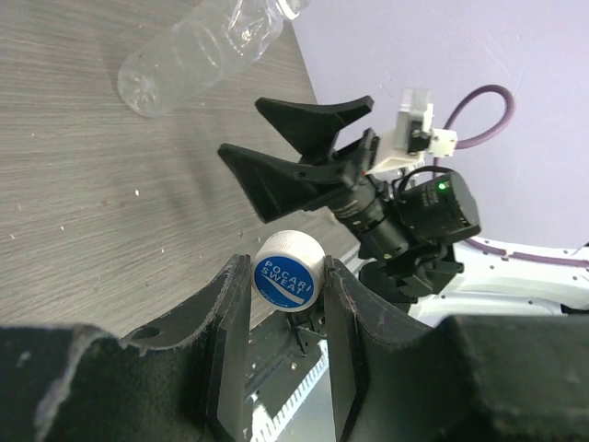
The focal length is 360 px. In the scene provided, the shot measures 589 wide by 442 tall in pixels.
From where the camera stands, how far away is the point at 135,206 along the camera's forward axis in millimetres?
348

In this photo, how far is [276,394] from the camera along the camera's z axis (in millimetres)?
447

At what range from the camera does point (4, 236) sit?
0.25 meters

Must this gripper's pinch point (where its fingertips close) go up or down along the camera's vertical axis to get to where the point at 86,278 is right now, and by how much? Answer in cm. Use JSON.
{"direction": "down", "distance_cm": 2.7}

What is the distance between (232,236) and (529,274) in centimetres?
34.9

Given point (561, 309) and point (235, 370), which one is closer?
point (235, 370)

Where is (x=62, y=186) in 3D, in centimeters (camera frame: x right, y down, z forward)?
(-19.2, -3.0, 29.5)

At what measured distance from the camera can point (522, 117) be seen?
65.0 centimetres

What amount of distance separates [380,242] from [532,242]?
48.2cm

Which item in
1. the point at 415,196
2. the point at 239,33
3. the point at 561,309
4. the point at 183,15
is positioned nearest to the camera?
the point at 239,33

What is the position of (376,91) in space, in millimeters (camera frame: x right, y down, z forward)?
(172, -277, 759)

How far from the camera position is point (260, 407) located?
1.372 ft

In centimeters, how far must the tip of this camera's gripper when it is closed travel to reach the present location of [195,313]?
6.6

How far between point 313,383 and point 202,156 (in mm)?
350

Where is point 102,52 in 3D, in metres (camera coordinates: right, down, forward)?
(-0.194, -0.171, 0.359)

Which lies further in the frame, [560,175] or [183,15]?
[560,175]

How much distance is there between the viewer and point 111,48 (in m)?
0.37

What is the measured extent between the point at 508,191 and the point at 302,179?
1.839 feet

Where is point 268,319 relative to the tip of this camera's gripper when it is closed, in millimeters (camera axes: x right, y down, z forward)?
(-32, 107, 322)

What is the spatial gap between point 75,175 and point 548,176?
0.74 meters

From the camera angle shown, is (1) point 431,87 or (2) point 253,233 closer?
(2) point 253,233

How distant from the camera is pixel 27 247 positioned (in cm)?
26.4

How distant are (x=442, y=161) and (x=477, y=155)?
0.06m

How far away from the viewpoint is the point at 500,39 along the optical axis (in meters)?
0.64

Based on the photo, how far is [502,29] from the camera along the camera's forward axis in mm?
635

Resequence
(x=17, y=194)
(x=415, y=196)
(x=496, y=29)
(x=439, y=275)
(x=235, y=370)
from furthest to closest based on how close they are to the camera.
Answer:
1. (x=496, y=29)
2. (x=439, y=275)
3. (x=415, y=196)
4. (x=17, y=194)
5. (x=235, y=370)

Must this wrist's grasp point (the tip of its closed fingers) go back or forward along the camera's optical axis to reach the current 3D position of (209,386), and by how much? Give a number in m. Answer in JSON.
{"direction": "back", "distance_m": 0.076}
